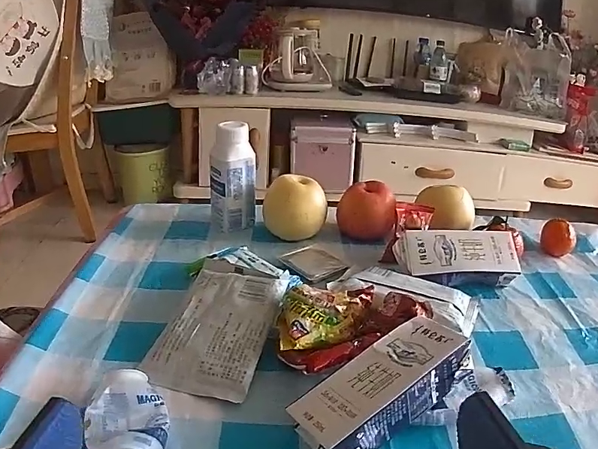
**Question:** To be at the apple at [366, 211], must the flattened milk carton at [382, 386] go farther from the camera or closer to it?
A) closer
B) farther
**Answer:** B)

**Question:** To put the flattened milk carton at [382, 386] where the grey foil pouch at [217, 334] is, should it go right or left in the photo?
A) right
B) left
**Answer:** B)

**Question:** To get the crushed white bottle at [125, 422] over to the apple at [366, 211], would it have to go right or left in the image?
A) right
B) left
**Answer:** A)

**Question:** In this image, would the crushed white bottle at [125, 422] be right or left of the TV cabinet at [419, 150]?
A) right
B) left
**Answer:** B)

